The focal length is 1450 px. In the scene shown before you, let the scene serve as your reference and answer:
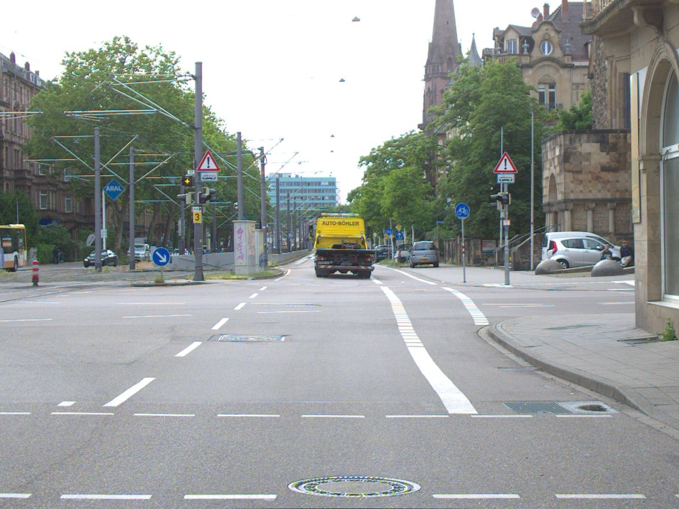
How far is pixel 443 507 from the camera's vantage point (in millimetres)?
7997

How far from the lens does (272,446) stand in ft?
34.3

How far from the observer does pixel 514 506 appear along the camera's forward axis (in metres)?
8.14

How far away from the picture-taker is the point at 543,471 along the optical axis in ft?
30.5

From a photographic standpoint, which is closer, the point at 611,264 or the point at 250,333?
the point at 250,333

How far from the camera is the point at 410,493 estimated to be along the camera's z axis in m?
8.50

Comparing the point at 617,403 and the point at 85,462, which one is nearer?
the point at 85,462

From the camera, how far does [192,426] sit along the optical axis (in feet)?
38.1

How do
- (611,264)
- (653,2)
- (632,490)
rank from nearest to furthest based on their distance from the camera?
(632,490) → (653,2) → (611,264)

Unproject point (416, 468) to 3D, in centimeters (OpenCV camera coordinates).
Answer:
(50, 138, 943)

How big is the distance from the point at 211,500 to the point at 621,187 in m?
65.4

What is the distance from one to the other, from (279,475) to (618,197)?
64274 millimetres

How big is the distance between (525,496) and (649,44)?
46.8 ft

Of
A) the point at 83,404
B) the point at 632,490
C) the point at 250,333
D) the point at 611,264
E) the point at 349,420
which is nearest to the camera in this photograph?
the point at 632,490

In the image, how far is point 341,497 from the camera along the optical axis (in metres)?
8.36

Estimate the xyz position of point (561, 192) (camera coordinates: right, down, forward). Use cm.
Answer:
(1175, -326, 7692)

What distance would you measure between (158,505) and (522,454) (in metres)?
2.99

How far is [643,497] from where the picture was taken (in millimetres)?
8446

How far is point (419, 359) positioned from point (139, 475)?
10531 mm

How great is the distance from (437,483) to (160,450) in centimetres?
237

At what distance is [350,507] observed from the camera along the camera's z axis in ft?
26.5

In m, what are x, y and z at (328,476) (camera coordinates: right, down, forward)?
(-0.07, 1.38, 9.13)

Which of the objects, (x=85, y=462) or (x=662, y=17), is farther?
(x=662, y=17)
